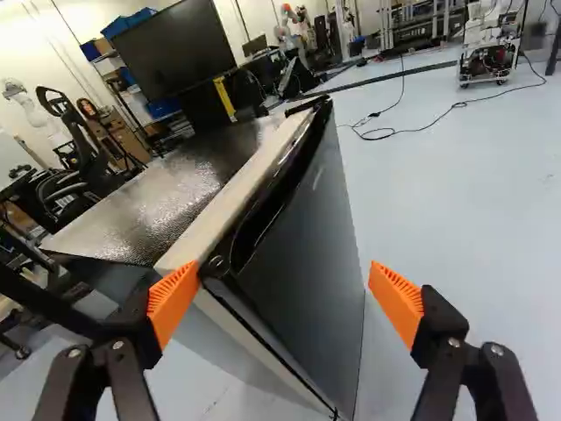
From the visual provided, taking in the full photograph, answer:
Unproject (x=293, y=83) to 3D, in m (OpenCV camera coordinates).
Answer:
(0.110, -3.714, 5.684)

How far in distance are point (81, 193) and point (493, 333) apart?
7.162ft

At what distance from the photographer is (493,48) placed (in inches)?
86.04

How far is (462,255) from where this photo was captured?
37.40 inches

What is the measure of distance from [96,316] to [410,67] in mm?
5939

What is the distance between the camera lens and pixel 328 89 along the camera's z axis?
4.919 metres

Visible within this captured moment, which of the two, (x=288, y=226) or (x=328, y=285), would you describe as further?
(x=328, y=285)

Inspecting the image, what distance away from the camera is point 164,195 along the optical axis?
0.326 meters

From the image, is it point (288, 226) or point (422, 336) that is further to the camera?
point (288, 226)

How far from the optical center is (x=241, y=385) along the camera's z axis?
76.6 cm

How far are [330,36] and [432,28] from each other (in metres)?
4.067

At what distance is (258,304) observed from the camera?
0.197 metres

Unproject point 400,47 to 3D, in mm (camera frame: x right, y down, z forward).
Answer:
(2931, -4541, 5406)

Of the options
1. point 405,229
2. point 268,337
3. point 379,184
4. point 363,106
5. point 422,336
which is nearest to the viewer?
point 422,336

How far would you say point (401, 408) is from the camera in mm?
600

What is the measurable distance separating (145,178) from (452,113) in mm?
2763

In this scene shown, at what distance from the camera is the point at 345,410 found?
53.1 cm
